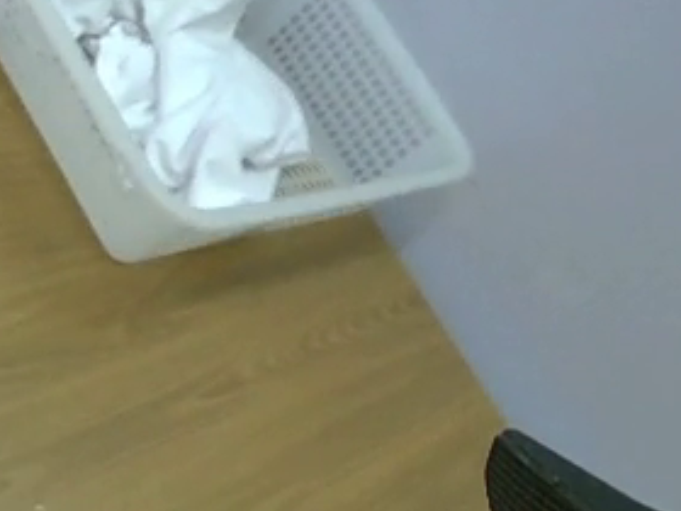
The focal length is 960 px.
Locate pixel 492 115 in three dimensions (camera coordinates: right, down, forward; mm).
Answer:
(123, -114, 813)

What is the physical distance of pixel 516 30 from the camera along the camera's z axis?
0.79m

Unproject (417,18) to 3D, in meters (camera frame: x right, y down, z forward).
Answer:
(0.063, -0.200, 0.837)

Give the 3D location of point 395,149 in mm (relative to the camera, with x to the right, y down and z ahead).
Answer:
(44, -87, 810)

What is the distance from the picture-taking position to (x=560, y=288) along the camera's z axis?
80.4 cm

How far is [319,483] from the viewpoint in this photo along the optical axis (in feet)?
2.05

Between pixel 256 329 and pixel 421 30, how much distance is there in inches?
12.62

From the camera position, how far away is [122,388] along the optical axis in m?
0.57

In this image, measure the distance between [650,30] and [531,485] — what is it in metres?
0.66

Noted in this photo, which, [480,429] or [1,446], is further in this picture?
[480,429]

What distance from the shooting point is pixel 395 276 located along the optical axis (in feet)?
2.67

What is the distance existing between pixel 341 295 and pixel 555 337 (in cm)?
19.2

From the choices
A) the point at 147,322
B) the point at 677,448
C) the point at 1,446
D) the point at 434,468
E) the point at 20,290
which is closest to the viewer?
the point at 1,446

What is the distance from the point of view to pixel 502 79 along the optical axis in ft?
2.64

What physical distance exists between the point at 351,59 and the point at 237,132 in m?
0.17

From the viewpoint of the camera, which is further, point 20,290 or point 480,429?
point 480,429

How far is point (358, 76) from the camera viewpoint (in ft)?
2.70

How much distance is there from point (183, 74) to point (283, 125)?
0.09m

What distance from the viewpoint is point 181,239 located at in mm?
606

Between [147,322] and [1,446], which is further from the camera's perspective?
[147,322]

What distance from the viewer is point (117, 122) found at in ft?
1.76

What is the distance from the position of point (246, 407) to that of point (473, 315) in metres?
0.30

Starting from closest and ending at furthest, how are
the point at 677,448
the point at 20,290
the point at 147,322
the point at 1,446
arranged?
the point at 1,446 → the point at 20,290 → the point at 147,322 → the point at 677,448
